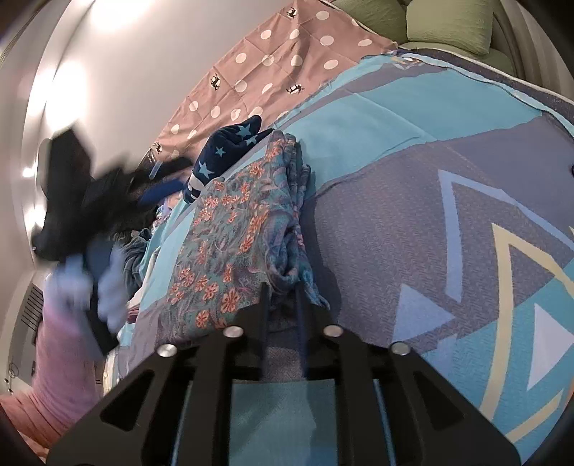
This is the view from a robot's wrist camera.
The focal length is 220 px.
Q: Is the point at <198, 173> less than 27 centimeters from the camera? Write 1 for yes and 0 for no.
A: 0
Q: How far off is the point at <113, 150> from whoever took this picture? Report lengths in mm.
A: 1350 millimeters
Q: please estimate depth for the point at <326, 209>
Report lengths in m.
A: 0.193 meters
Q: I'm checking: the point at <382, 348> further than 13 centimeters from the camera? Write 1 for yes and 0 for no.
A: 0
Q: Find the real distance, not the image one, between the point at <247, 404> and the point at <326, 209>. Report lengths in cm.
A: 17.1 centimeters
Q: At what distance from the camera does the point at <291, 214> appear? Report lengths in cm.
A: 15.4 centimeters
